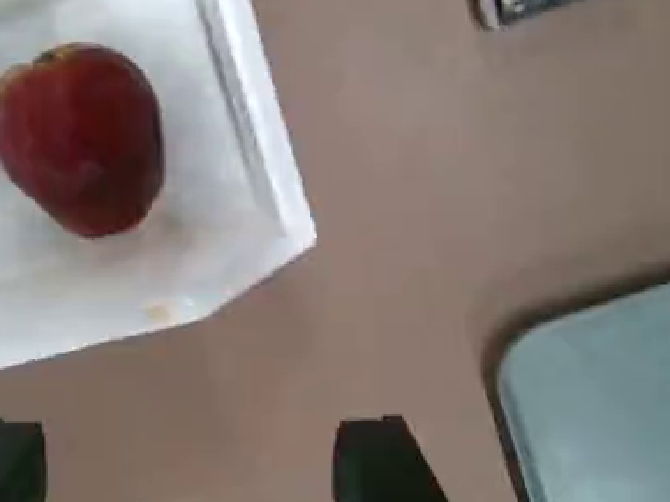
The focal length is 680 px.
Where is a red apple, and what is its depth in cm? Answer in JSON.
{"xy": [74, 113], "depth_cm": 27.7}
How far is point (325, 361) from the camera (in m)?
0.38
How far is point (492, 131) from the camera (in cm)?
34.3
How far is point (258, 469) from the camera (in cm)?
39.5
